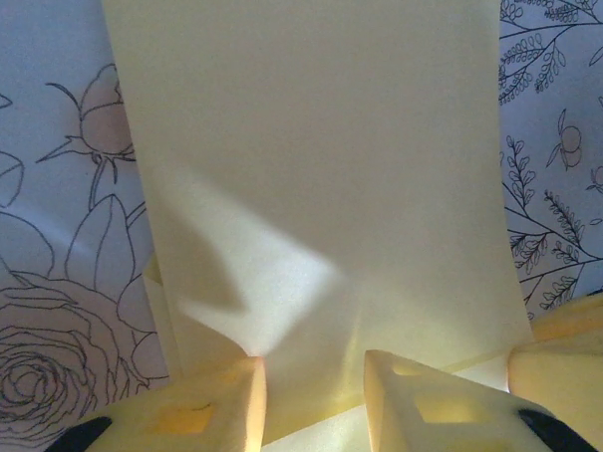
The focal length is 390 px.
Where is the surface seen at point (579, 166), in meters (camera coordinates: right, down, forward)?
(0.094, -0.020, 0.128)

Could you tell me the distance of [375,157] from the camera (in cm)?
10.0

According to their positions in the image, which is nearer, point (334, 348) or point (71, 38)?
point (71, 38)

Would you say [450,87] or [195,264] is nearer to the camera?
[195,264]

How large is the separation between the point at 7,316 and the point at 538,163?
0.476 feet

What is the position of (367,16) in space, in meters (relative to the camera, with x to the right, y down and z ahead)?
(0.016, -0.052, 0.096)

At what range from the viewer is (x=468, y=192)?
112mm

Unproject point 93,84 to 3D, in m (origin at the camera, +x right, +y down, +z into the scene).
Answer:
(-0.041, -0.028, 0.077)

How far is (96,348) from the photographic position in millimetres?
81

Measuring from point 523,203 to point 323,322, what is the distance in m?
0.075

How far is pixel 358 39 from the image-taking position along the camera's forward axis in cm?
9.6

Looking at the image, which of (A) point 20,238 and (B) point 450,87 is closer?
(A) point 20,238

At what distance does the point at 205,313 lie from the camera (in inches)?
3.48

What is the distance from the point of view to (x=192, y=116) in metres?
0.084

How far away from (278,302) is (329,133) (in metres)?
0.043

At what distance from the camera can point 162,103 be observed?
0.082 m

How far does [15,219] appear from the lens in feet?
0.243

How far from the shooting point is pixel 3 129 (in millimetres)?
72

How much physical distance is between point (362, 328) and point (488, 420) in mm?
44

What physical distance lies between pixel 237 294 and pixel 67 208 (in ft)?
0.129

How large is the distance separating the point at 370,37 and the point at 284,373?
3.41 inches
